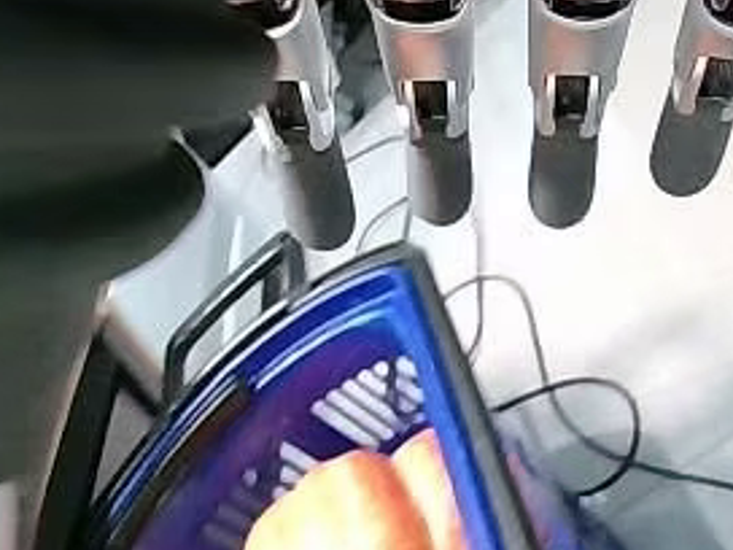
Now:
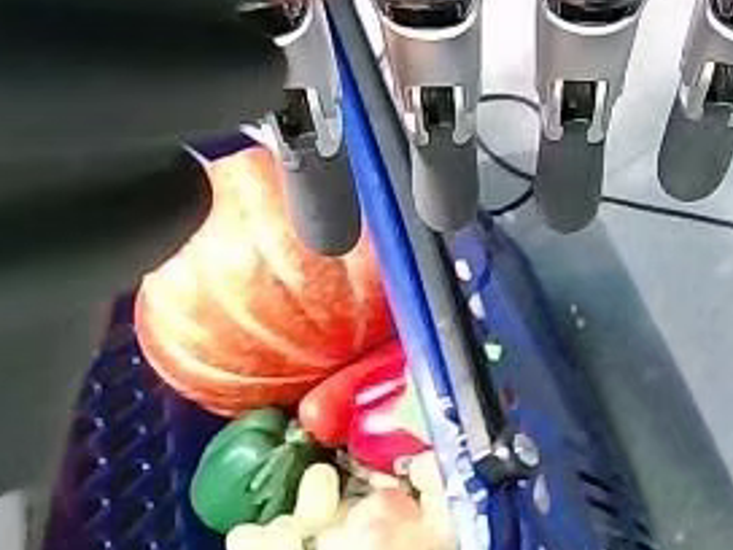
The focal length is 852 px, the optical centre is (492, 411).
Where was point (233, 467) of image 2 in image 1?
out of view
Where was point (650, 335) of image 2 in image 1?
out of view
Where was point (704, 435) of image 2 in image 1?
out of view
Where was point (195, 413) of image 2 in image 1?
out of view
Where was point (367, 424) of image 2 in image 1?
out of view
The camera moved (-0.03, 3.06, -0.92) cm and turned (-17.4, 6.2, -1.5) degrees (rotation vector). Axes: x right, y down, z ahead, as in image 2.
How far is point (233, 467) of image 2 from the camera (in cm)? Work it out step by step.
In image 1: out of view, so can't triangulate
Estimated depth: about 54.0 cm
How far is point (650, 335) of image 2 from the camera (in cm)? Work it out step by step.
In image 1: out of view, so can't triangulate
Estimated depth: about 70.4 cm
